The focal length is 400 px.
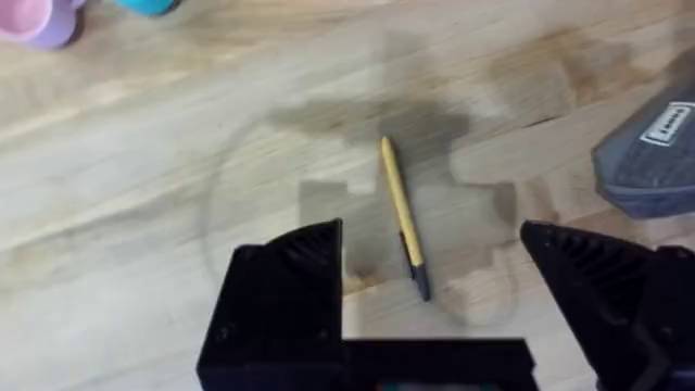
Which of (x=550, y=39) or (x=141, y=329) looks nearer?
(x=550, y=39)

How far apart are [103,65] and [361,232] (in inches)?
10.58

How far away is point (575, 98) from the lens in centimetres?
34.0

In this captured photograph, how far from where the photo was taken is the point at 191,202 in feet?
1.151

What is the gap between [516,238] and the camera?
349 mm

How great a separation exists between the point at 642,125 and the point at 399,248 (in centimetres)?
21.8

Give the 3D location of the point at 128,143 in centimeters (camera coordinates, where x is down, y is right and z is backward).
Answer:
(-4.9, -19.0, -34.9)

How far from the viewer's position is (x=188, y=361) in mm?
360

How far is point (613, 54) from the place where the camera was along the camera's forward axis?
33.7cm

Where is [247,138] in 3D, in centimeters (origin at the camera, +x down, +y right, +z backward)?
(-5.4, -8.5, -34.7)

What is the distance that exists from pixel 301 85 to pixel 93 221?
0.727 ft

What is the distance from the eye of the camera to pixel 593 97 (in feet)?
1.114

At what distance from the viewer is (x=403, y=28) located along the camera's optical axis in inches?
13.35

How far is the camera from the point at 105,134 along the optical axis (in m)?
0.349

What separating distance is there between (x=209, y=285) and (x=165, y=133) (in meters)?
0.140

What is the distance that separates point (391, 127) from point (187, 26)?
197mm

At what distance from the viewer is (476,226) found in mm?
349

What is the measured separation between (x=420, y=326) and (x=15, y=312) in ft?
1.209

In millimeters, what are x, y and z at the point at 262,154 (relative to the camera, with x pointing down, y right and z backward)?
(-39, -72, -347)
